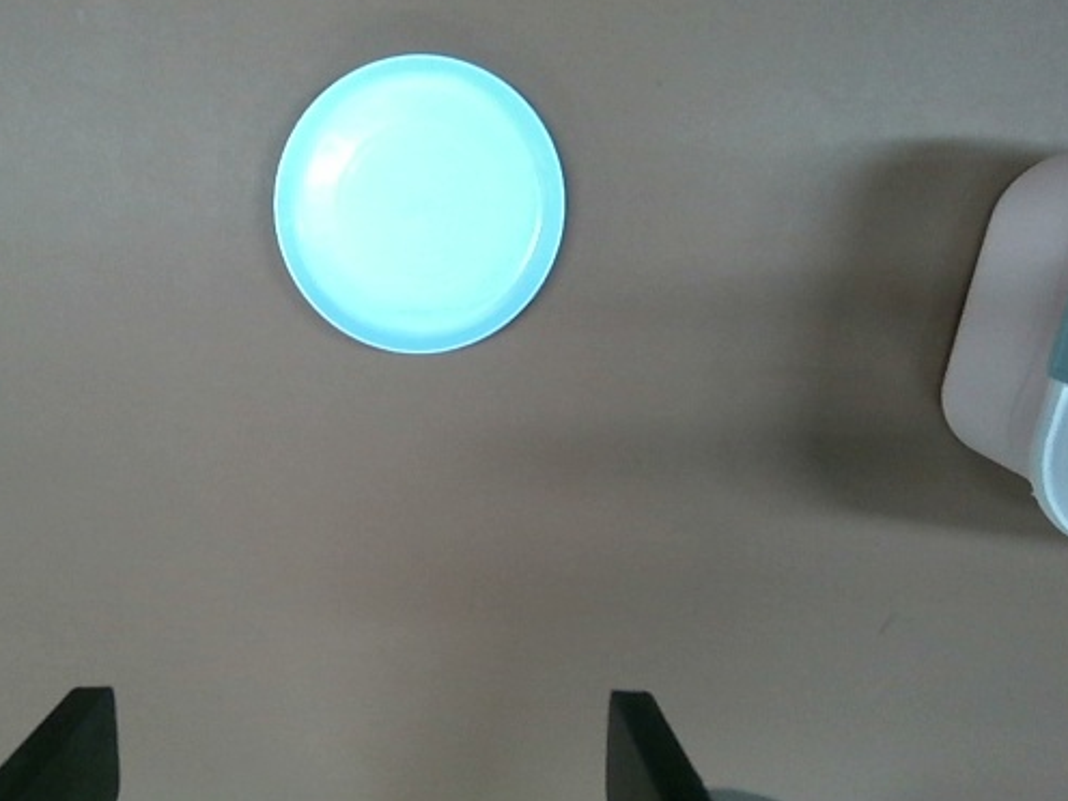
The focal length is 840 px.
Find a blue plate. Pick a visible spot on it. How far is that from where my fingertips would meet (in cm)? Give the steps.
Where the fingertips would meet: pixel (361, 738), depth ≈ 16.4 cm
Blue plate: pixel (418, 205), depth ≈ 54.3 cm
Forward = object depth - fingertip depth = 54.3 - 16.4 = 37.9 cm
Right of the fingertips ≈ 1.4 cm
Down from the fingertips ≈ -20.3 cm
Straight-line distance = √(forward² + right² + down²) = √(37.9² + 1.4² + (-20.3)²) = 43.0 cm
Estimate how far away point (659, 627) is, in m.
0.618
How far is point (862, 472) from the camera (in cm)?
58.5
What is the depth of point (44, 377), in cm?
58.4
